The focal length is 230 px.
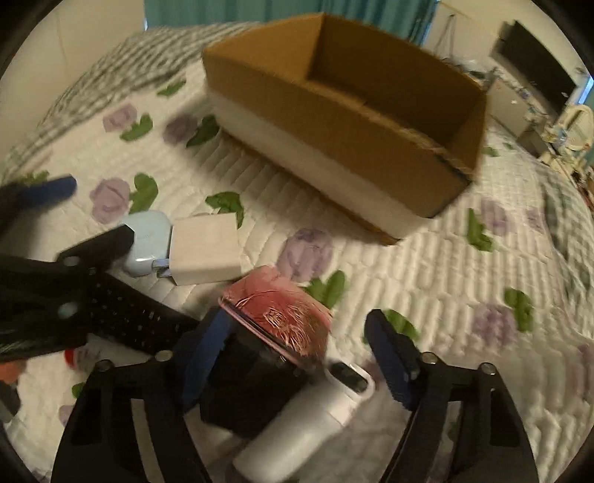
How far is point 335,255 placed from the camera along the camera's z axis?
18.5 cm

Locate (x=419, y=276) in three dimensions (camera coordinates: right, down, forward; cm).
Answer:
(10.9, 2.4, 18.3)

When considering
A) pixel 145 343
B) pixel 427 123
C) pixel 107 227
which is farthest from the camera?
pixel 427 123

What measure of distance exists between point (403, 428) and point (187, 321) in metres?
0.153

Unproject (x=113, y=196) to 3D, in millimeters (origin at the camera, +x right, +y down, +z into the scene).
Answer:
(-160, -46, 147)

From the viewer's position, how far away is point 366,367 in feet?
0.501

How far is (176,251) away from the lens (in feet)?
0.466

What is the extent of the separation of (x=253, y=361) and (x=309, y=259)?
93 mm

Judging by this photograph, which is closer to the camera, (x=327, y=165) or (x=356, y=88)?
(x=327, y=165)

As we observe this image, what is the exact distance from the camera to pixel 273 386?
0.361 feet

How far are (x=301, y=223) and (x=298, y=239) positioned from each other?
16 mm

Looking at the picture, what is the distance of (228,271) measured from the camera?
151 millimetres

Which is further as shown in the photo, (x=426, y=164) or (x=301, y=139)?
(x=301, y=139)

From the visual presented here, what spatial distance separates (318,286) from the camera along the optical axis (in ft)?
0.569

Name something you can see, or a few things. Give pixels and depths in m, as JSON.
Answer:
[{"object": "pink-red flat case", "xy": [277, 310], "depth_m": 0.126}]

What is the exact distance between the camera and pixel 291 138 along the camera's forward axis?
0.478 feet

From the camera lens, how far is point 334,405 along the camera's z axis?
0.109 m

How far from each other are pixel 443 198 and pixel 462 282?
104 millimetres
